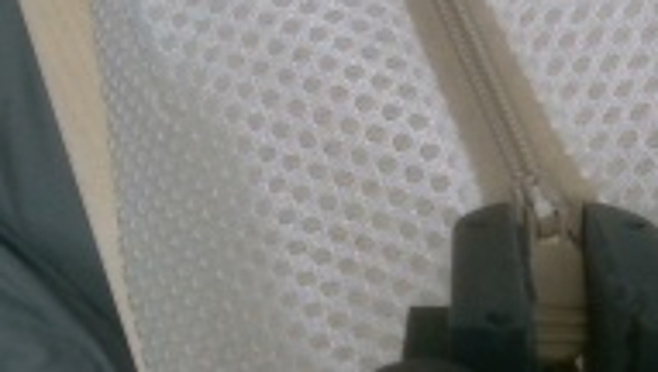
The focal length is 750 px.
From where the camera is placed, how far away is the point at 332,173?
10.4cm

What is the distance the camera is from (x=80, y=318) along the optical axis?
238 mm

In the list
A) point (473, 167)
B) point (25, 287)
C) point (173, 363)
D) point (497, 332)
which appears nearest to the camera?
point (497, 332)

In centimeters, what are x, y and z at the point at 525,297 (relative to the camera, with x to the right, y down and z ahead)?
(2.1, 1.2, 7.6)

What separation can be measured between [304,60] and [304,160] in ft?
0.049

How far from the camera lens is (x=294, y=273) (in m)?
0.105

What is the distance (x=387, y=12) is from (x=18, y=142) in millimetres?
184

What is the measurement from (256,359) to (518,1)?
6.7cm

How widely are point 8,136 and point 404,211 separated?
20.0 cm

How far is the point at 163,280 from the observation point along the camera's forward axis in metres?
0.128

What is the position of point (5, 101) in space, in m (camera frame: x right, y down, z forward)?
(-0.102, -0.027, 0.268)

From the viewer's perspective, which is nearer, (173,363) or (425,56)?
(425,56)

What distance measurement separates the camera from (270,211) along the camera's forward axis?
10.7 cm

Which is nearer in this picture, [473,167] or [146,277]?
[473,167]

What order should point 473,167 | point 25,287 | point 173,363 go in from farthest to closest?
point 25,287 > point 173,363 > point 473,167

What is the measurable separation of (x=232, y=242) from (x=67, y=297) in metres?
0.149

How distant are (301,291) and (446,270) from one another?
0.067 ft

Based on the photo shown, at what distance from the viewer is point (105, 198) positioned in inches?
7.08

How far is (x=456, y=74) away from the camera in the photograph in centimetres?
10.8

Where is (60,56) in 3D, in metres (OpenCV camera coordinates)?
(-0.061, -0.030, 0.192)

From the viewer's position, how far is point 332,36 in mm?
111

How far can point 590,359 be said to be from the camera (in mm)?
84

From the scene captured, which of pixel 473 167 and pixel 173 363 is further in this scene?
pixel 173 363
